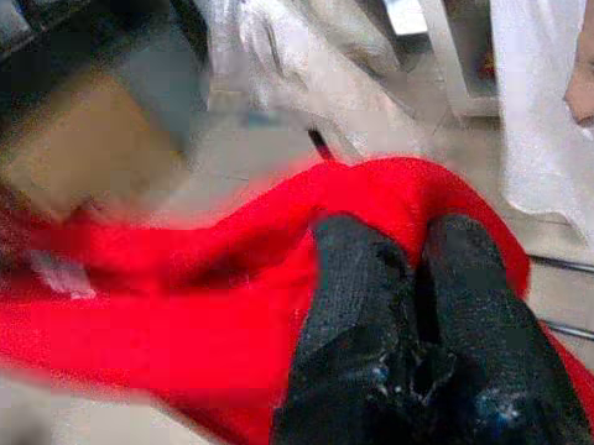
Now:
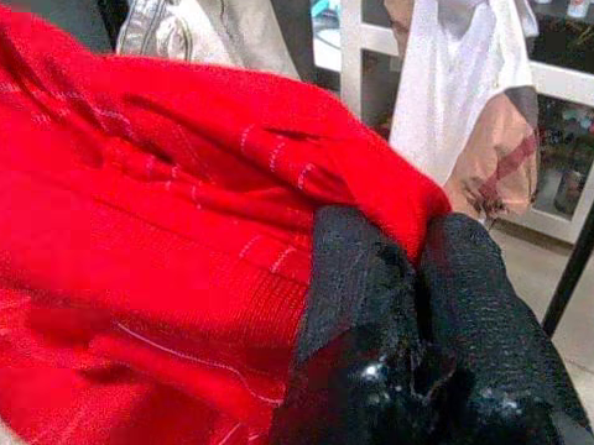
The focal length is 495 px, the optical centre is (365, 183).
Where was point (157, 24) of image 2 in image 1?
[238, 28]
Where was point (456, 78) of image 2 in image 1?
out of view
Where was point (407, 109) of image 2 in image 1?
[506, 21]
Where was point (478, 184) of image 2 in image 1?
out of view
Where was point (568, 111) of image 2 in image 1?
out of view
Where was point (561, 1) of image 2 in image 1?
out of view
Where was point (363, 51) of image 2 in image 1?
out of view
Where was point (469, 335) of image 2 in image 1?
on the gripper
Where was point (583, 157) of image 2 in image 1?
out of view
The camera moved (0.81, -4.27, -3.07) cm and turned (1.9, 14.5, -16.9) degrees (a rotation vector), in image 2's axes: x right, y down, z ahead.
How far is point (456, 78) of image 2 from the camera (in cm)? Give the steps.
In image 1: out of view, so can't triangulate
Estimated depth ≈ 54.0 cm
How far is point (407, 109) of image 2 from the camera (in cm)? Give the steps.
In image 1: (506, 21)
Lens distortion: small
With the camera's turn undone = (506, 21) rotated by (-1.9, -14.5, 16.9) degrees = (414, 73)
Shift in y = 73 − 109 = -36 px
Pixels from centre = 73 − 183 = -110 px
Depth = (focal length × move down − pixels from centre × move ahead) / shift = (495 × (-4.27) − (-110) × (-3.07)) / (-36) = (-2113.65 − 337.7) / (-36) = -2451.35 / (-36) = 68.1 cm
